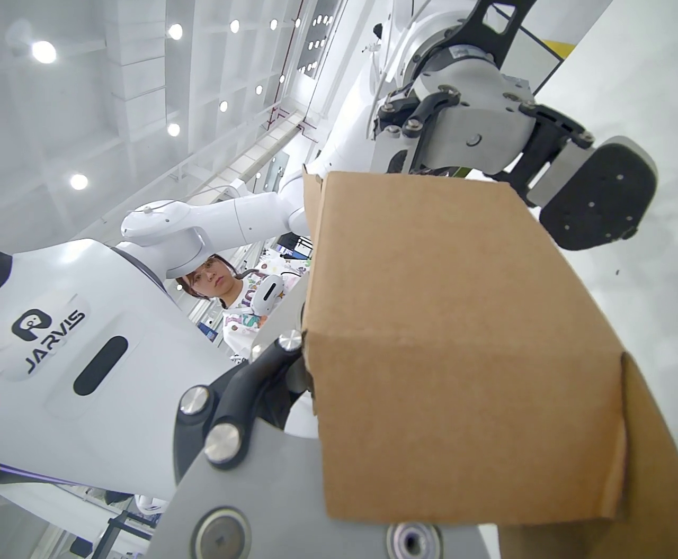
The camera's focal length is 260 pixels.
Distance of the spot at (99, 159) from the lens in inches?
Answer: 148.3 inches
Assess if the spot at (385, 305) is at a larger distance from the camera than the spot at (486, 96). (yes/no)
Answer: no
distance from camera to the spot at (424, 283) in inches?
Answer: 2.7 inches
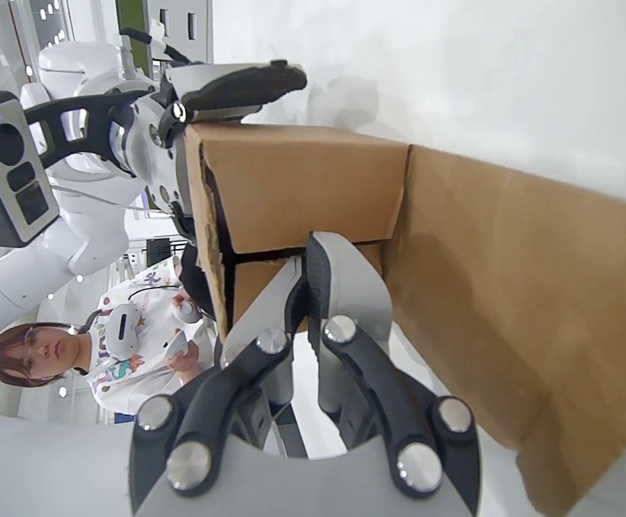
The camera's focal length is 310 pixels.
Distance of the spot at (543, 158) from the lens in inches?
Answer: 2.9 inches
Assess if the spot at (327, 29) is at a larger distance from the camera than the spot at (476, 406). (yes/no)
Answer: yes
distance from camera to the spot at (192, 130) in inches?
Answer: 4.6 inches
